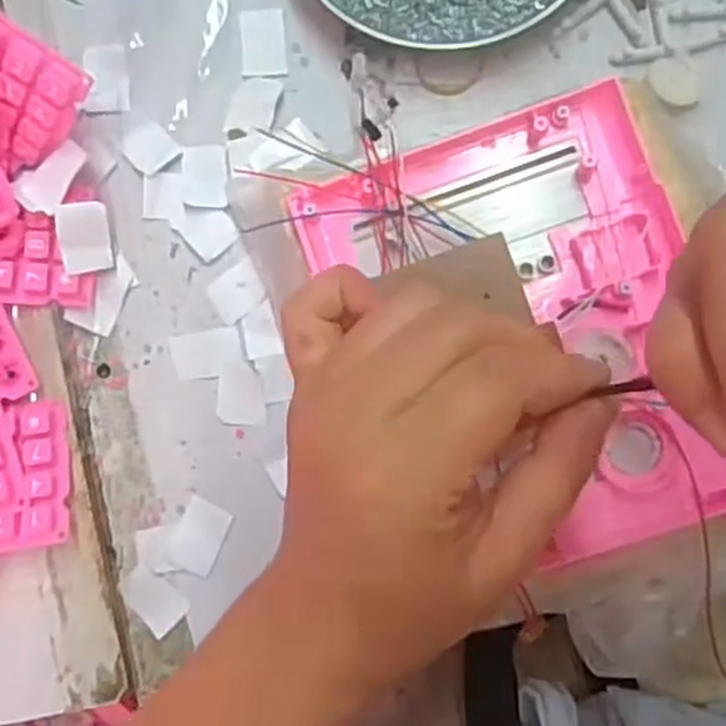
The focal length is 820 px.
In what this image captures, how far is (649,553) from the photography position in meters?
0.306

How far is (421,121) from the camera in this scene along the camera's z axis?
0.342 meters

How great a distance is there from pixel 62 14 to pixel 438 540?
11.42 inches

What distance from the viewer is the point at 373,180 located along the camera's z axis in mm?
304

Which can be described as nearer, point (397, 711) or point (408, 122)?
point (408, 122)

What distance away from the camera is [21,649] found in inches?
13.97

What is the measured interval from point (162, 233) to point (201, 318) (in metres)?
0.041

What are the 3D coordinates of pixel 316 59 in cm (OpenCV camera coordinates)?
(-2.1, -13.3, 35.0)

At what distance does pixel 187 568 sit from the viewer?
35.6 centimetres

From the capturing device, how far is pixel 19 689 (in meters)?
0.356

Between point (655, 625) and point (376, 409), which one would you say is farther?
point (655, 625)

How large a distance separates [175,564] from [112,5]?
0.811 ft

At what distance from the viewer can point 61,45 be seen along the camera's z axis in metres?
0.354

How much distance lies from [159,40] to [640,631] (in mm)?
313

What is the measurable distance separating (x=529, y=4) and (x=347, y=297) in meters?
0.162

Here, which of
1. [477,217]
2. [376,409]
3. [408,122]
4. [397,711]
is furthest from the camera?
[397,711]

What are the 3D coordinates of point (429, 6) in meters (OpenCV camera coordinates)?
(0.028, -0.151, 0.339)

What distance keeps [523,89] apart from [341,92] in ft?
0.256

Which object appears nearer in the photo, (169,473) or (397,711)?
(169,473)

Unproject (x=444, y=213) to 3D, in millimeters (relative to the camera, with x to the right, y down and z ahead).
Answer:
(31, -57, 310)

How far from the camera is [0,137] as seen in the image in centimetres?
32.7

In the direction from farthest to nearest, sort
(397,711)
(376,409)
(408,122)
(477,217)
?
(397,711), (408,122), (477,217), (376,409)

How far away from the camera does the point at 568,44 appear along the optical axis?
1.123 feet
